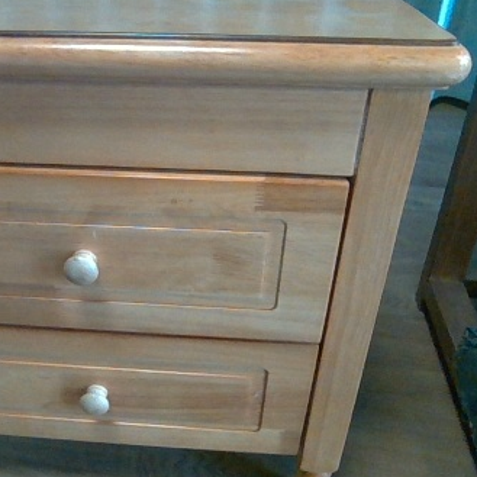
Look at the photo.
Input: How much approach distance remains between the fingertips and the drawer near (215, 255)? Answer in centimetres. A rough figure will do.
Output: Approximately 28cm.
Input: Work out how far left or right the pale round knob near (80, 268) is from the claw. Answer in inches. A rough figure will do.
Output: Left: 3in.
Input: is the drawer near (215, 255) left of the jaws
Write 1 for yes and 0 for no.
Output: 0
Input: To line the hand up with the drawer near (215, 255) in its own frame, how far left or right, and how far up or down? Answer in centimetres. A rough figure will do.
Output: Right: 3cm; down: 17cm.
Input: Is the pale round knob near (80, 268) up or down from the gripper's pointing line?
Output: Down.
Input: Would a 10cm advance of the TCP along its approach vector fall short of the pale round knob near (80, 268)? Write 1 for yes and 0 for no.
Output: 1
